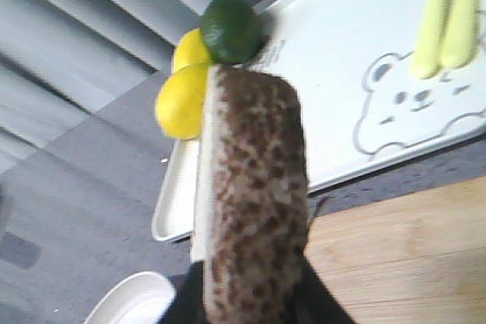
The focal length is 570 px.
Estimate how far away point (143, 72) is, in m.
0.874
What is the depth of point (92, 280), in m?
0.637
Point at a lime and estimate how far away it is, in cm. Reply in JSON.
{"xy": [230, 22], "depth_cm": 59.0}
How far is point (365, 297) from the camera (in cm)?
31.8
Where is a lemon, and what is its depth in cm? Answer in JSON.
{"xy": [178, 110], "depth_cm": 58.6}
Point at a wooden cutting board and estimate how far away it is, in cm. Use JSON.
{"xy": [481, 280], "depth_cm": 27.2}
